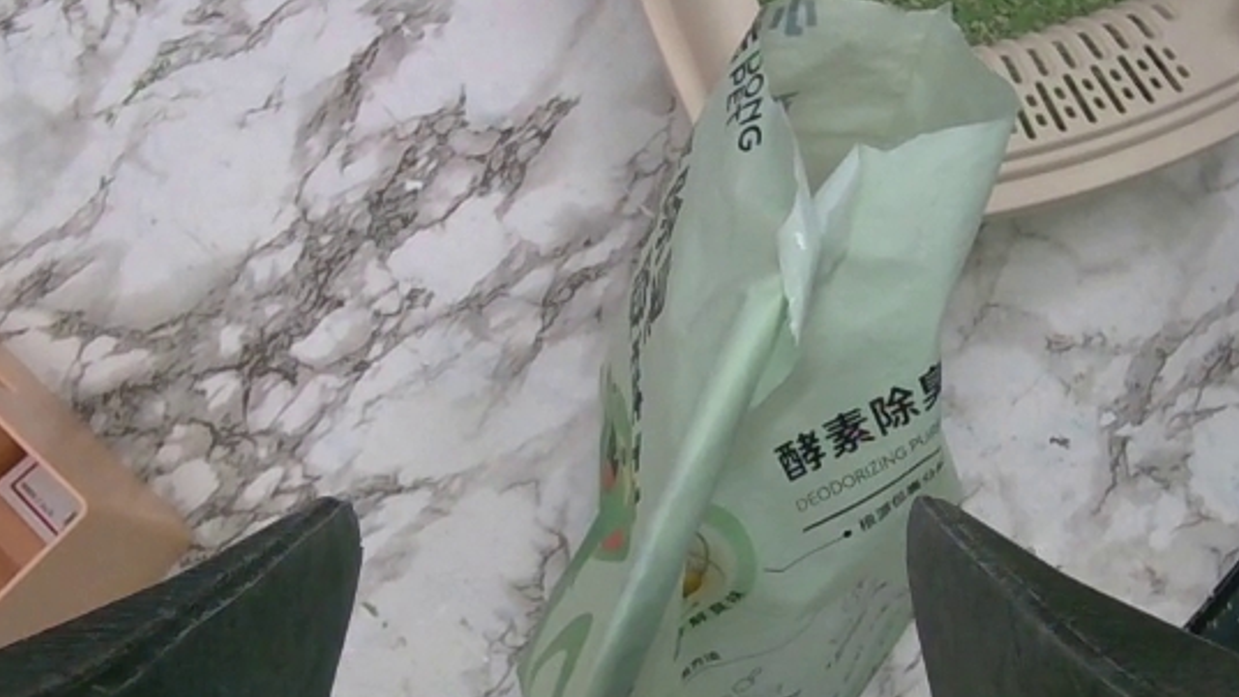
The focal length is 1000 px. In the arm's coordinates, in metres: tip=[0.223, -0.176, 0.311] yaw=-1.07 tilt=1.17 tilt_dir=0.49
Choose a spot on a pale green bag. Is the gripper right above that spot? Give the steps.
Pale green bag: at (727, 617)
Going straight down, the gripper lands at: (638, 582)
Gap right in the picture ≈ 0.023 m
Gap up in the picture ≈ -0.004 m
Picture right, in the arm's axes = (cos(yaw), sin(yaw)) = (cos(-1.07), sin(-1.07)) = (0.480, -0.877)
Picture up, in the arm's axes = (-sin(yaw), cos(yaw)) = (0.877, 0.480)
Move = gap right × picture right + gap up × picture up = 0.023 × (0.480, -0.877) + (-0.004) × (0.877, 0.480) = (0.008, -0.022) m
Goal = tip + move = (0.223, -0.176) + (0.008, -0.022) = (0.231, -0.198) m
Distance to move = √(0.008² + (-0.022)²) = 0.023 m
Lined up (within 0.02 m)? 0.023 ≥ 0.02, so no
